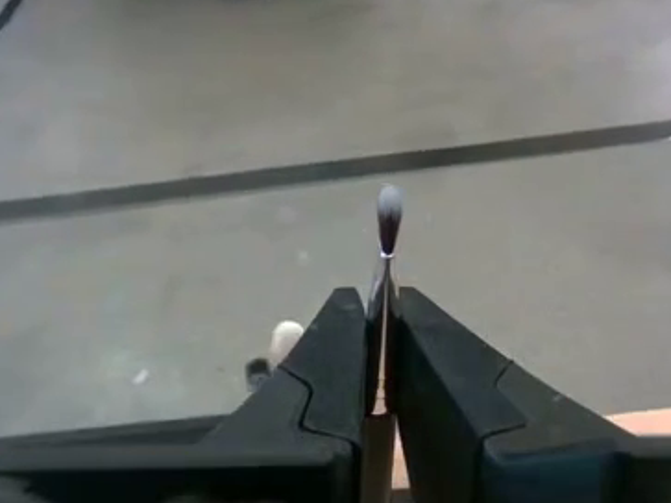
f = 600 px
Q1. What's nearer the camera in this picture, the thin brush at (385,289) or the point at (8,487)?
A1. the point at (8,487)

